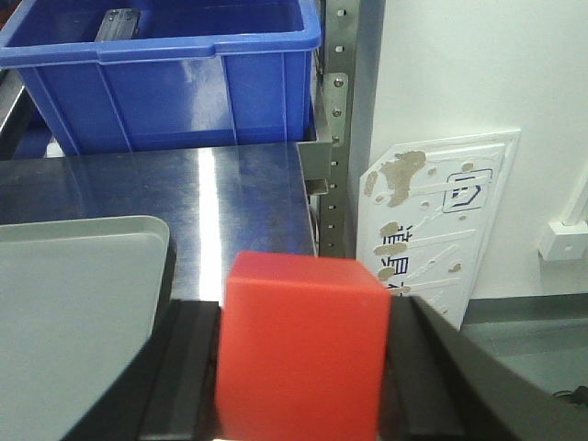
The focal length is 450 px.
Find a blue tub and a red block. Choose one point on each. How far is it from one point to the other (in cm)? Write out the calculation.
Blue tub: at (213, 73), depth ≈ 50.9 cm
Red block: at (305, 319), depth ≈ 8.9 cm
Gap in the image plane ≈ 19.4 cm
Depth gap = 50.9 - 8.9 = 42.0 cm
Total distance = √(gap in the image plane² + depth gap²) = √(19.4² + 42.0²) = 46.3 cm
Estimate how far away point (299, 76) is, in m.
0.525
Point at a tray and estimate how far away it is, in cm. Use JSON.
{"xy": [80, 280], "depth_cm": 41.9}
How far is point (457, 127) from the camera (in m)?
0.856
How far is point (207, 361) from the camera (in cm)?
8.6
